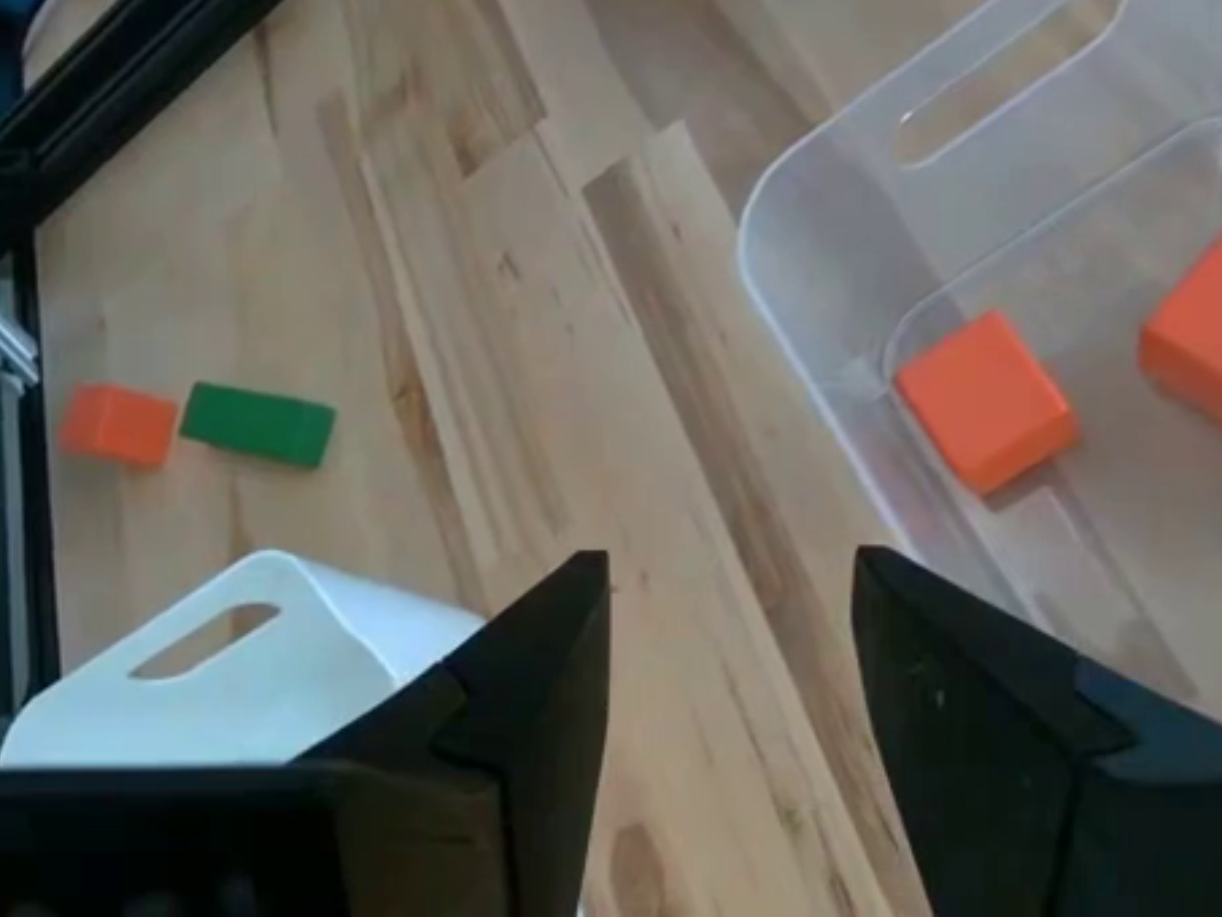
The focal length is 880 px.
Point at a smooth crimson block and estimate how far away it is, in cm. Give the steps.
Pixel: (117, 427)
Edge pixels: (112, 457), (127, 388)
Size in pixels = √((127 - 112)² + (457 - 388)²) = 71 px
Real size ≈ 3.0 cm
Distance = focal length · real size / size in pixels = 880 · 3.0 / 71 = 37.2 cm
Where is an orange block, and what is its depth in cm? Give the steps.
Pixel: (985, 403)
Edge pixels: (946, 341), (1029, 467)
Size in pixels = √((1029 - 946)² + (467 - 341)²) = 151 px
Real size ≈ 3.5 cm
Distance = focal length · real size / size in pixels = 880 · 3.5 / 151 = 20.4 cm
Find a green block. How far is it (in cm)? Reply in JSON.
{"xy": [254, 422], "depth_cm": 35.4}
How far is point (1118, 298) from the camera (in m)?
0.227
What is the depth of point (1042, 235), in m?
0.239
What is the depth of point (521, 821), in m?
0.064
